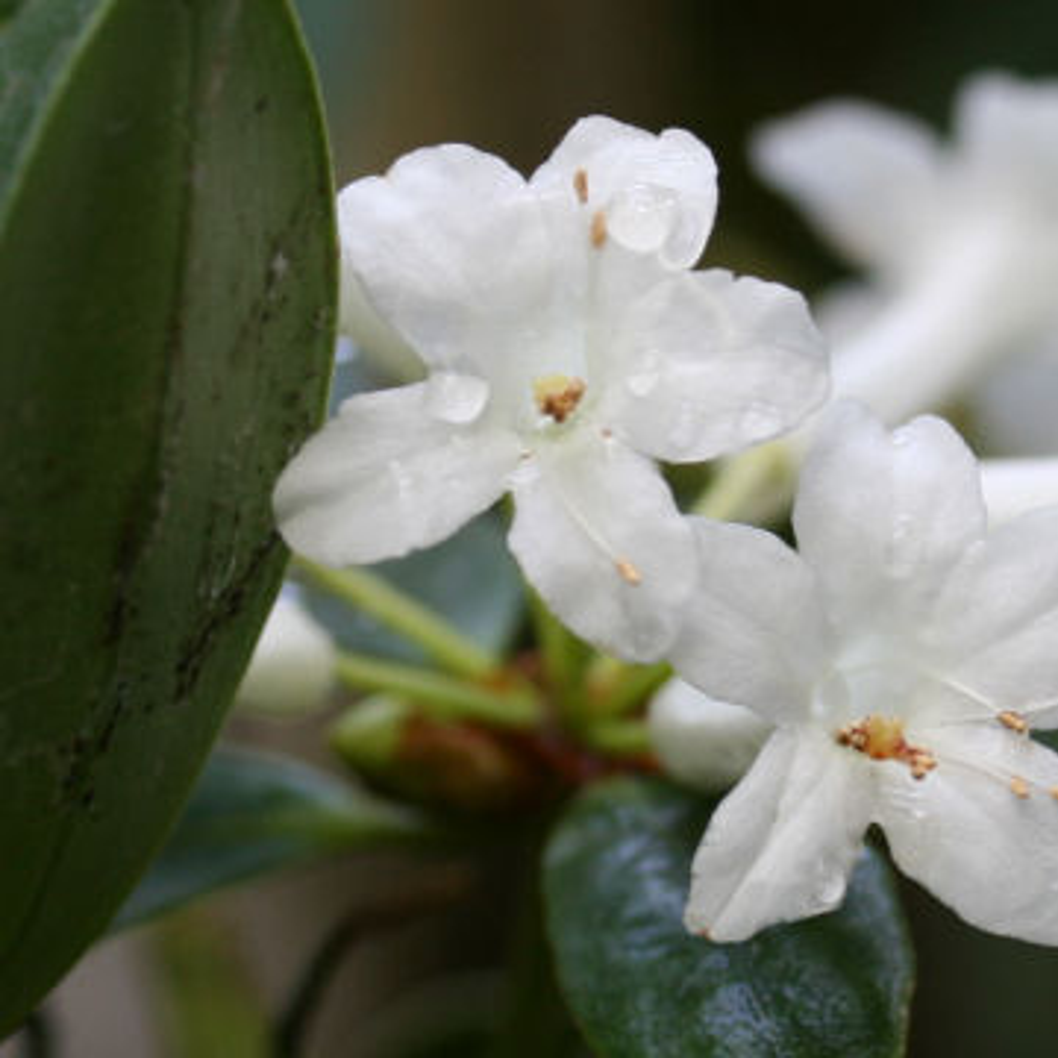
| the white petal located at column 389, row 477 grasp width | 0.010 m |
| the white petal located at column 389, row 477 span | 0.015 m |
